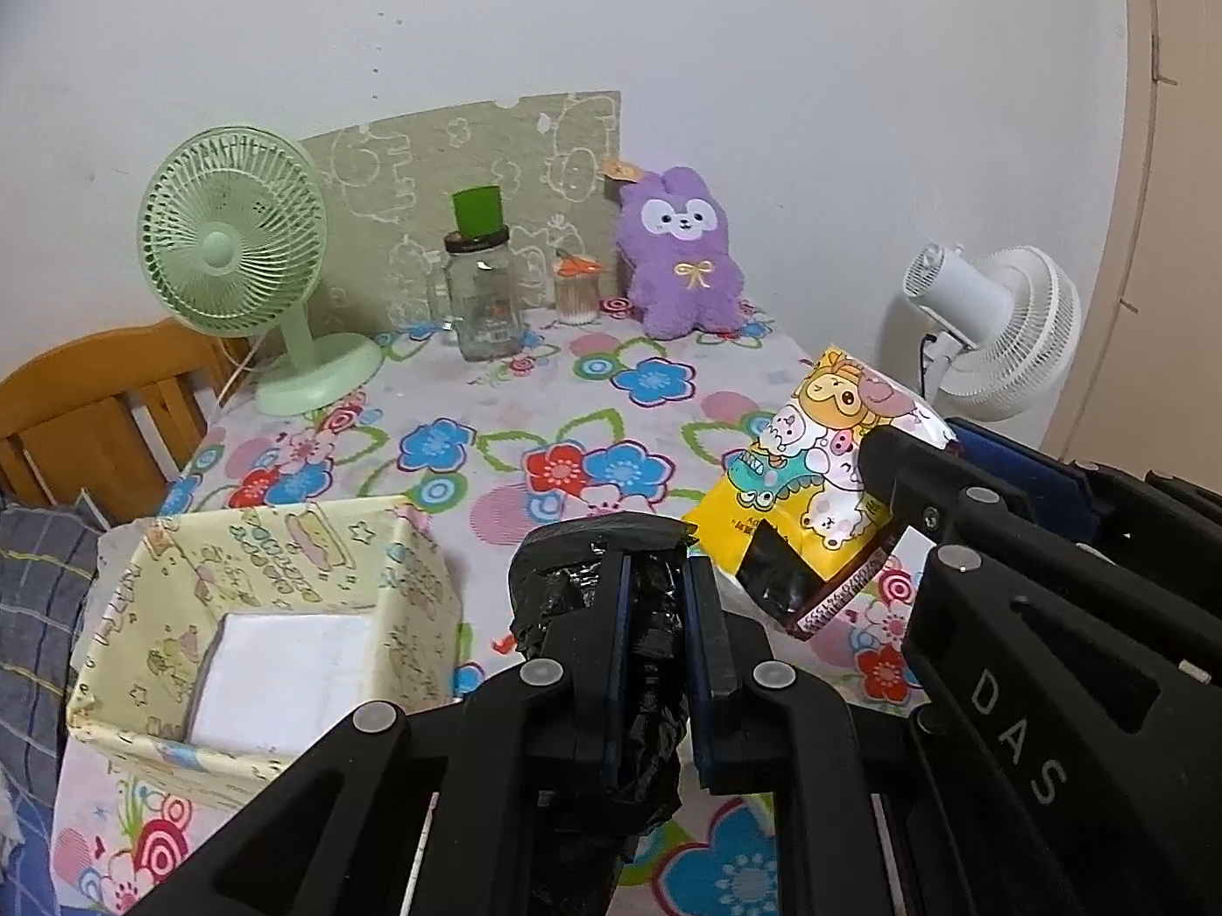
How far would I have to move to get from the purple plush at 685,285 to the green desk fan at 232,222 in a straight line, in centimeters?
Around 48 cm.

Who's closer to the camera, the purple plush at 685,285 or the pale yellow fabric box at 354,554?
The pale yellow fabric box.

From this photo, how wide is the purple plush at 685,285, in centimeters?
Around 12 cm.

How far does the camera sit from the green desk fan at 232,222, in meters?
Around 0.35 m.

